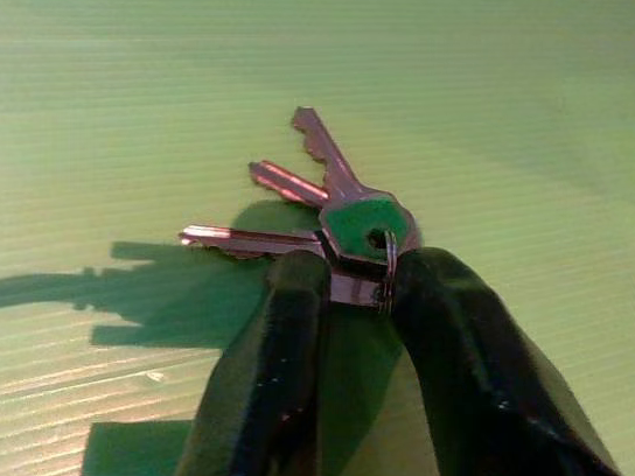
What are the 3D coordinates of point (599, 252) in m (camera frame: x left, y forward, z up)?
(-0.086, 0.139, -0.004)

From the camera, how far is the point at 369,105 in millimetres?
139

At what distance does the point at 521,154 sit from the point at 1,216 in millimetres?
143

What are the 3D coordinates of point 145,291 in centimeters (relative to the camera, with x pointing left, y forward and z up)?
(3.8, 10.5, -1.2)

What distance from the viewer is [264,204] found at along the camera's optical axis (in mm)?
119

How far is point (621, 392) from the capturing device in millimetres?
123

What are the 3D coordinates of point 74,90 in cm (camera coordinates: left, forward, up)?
(6.2, 12.2, 3.8)

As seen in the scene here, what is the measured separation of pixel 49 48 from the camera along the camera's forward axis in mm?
125

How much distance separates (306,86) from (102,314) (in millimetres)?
82

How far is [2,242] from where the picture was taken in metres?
0.10

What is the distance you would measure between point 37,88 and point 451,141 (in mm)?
114

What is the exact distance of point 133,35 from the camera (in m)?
0.13

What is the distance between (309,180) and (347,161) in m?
0.01

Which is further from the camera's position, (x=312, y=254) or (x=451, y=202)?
(x=451, y=202)

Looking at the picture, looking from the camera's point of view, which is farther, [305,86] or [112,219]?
[305,86]

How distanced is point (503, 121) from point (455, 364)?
107 millimetres

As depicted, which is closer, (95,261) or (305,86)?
(95,261)

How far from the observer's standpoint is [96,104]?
12.1cm

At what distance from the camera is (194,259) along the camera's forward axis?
0.362ft

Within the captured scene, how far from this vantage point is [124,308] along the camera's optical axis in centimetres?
10.3
